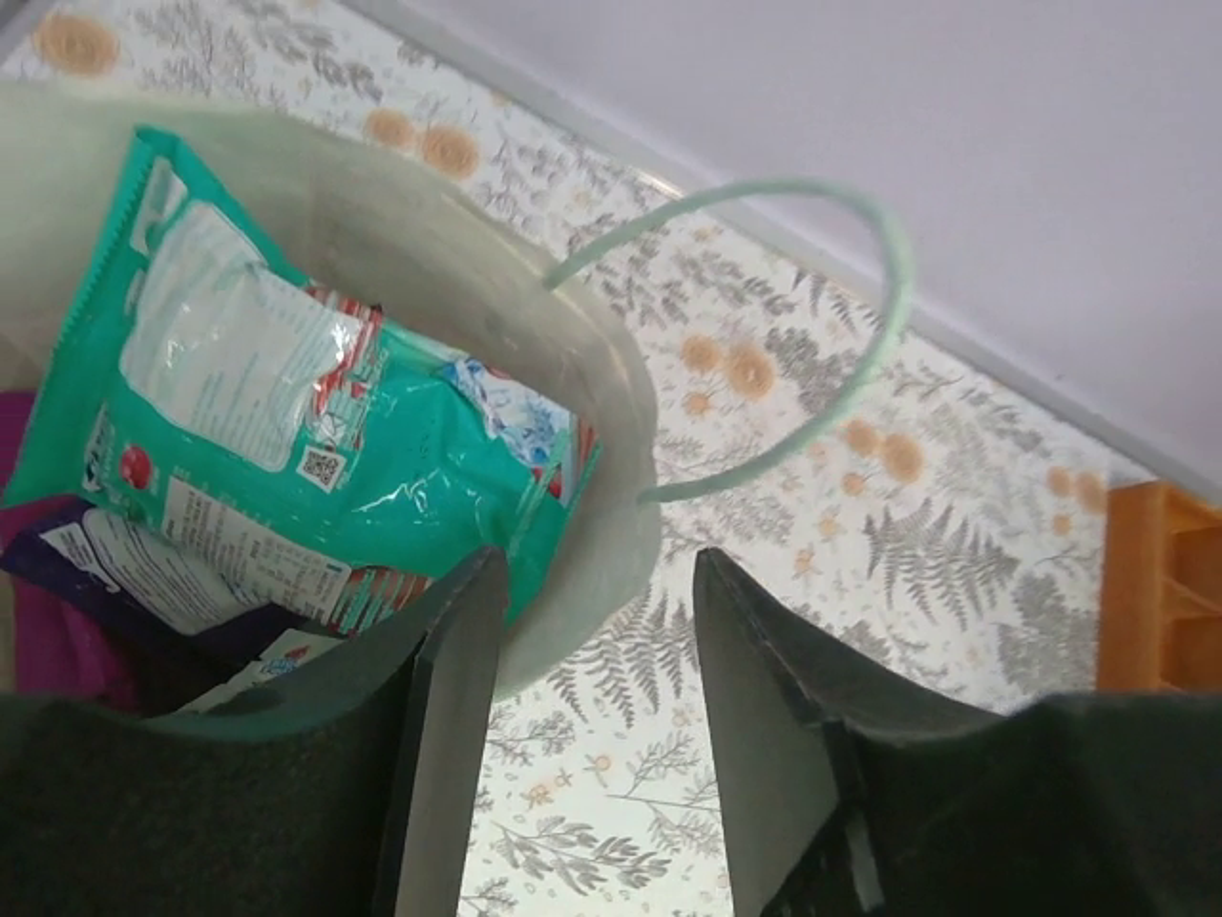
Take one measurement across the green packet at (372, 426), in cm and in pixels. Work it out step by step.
Physical span ≈ 14.8 cm
Opposite edges: (69, 312), (575, 503)
Span in the image = sqrt((575 - 69)^2 + (503 - 312)^2) = 541 px
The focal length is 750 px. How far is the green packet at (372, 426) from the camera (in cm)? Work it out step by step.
Distance = focal length * physical span / span in the image = 750 * 14.8 / 541 = 20.5 cm
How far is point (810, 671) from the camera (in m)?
0.084
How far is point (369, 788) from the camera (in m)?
0.070
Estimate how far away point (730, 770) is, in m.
0.112
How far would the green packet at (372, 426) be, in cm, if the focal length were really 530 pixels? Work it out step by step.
Distance = focal length * physical span / span in the image = 530 * 14.8 / 541 = 14.5 cm
